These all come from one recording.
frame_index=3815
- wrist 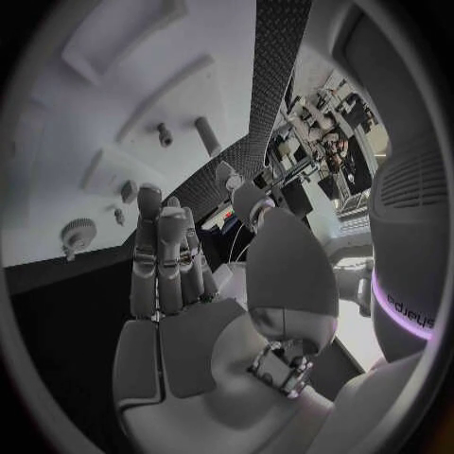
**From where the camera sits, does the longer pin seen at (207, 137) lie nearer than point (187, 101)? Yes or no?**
No

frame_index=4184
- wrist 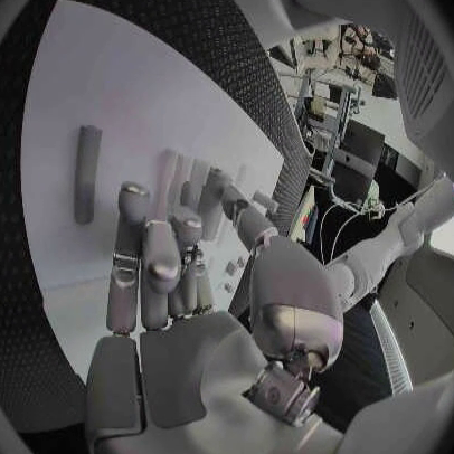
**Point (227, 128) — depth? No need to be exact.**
0.16 m

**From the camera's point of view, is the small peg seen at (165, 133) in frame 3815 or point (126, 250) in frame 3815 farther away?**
Point (126, 250) in frame 3815

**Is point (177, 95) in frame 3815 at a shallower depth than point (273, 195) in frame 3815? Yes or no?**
Yes

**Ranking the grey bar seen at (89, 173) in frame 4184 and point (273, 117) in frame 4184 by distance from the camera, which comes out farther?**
Point (273, 117) in frame 4184

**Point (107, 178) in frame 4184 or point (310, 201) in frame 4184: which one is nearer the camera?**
Point (107, 178) in frame 4184

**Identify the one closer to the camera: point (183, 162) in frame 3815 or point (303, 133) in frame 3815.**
Point (183, 162) in frame 3815

